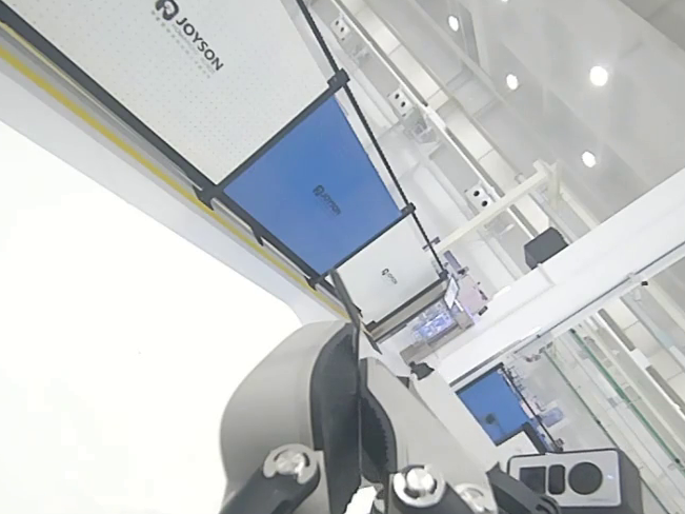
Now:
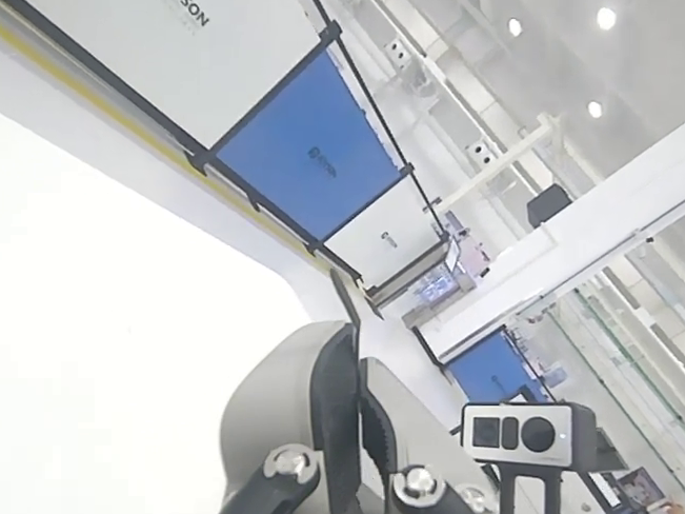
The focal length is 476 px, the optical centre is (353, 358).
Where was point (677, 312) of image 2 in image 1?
[672, 354]
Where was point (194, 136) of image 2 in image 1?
[203, 172]
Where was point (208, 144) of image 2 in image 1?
[216, 180]
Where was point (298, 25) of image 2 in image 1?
[308, 72]
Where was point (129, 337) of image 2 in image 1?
[142, 352]
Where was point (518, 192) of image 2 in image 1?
[515, 234]
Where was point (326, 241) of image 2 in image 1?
[328, 276]
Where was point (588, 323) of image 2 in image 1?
[584, 364]
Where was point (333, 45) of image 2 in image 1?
[340, 92]
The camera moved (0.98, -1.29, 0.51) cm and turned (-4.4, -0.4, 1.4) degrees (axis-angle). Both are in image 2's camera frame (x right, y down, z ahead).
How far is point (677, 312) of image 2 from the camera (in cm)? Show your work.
In image 1: (672, 354)
Lens distortion: small
Without the rotation = (672, 354) rotated by (4.4, 0.4, -1.4) degrees = (678, 309)
Disparity in y = 309 − 312 = -3 px, too small to triangulate
Depth ≈ 489.9 cm
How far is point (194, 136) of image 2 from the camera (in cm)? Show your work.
In image 1: (203, 172)
Lens distortion: small
Without the rotation = (203, 172) rotated by (4.4, 0.4, -1.4) degrees = (197, 133)
Disparity in x = 197 − 194 = 3 px, too small to triangulate
Depth ≈ 226.8 cm
